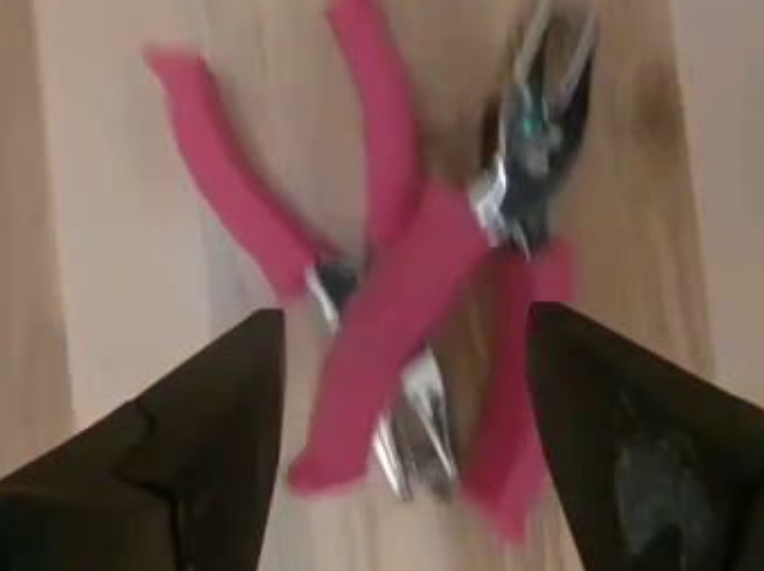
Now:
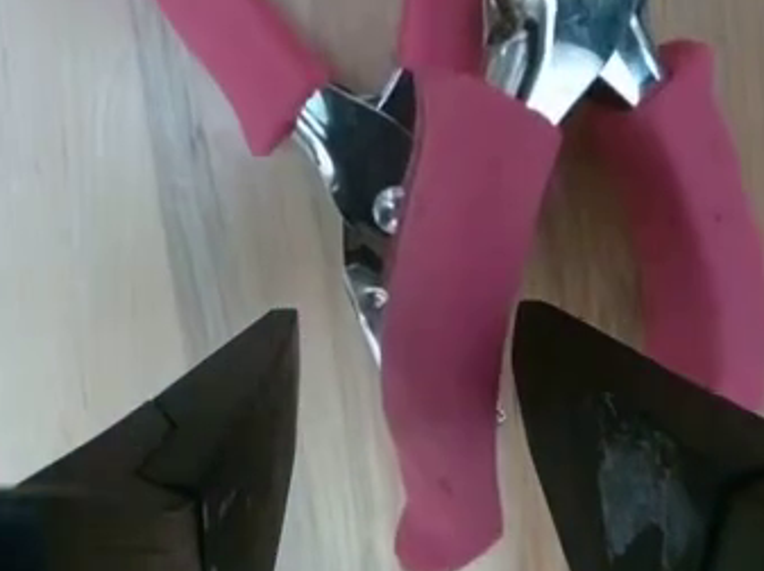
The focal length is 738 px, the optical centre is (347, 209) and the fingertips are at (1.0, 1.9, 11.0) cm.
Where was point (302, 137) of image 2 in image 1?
[308, 288]
